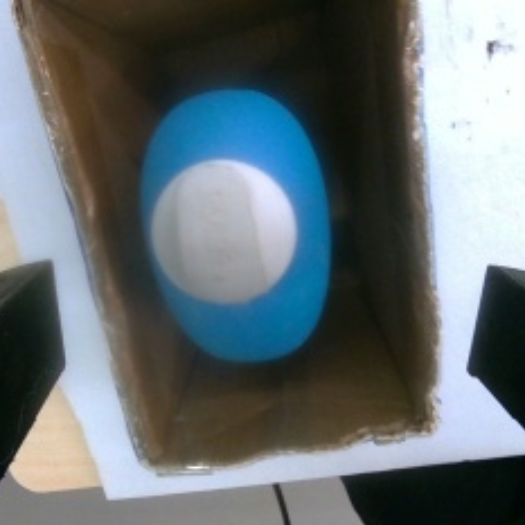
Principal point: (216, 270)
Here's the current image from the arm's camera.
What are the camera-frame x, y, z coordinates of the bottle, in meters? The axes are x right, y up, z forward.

[0.004, 0.007, 0.104]

